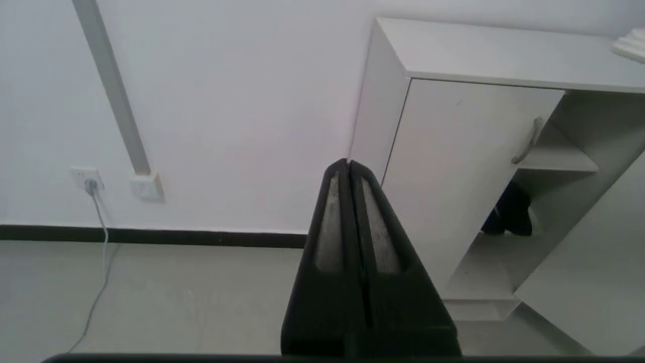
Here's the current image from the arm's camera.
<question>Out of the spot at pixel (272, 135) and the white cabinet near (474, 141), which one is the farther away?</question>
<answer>spot at pixel (272, 135)</answer>
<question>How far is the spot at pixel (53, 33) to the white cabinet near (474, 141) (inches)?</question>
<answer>33.5</answer>
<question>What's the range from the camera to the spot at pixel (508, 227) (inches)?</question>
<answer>33.3</answer>
